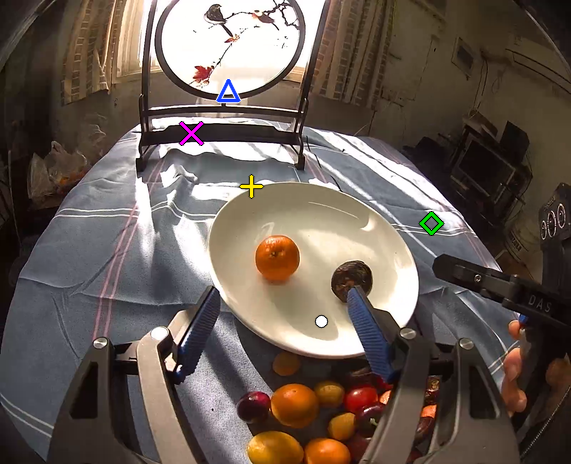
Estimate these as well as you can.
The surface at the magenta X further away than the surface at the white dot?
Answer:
yes
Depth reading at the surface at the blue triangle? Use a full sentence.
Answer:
The surface at the blue triangle sits 370 millimetres from the camera.
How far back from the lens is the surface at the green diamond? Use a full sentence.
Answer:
Looking through the camera, the surface at the green diamond is about 409 millimetres away.
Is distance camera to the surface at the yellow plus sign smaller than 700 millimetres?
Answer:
yes
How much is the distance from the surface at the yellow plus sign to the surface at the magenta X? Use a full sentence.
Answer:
The estimated distance from the surface at the magenta X to the surface at the yellow plus sign is 198 millimetres.
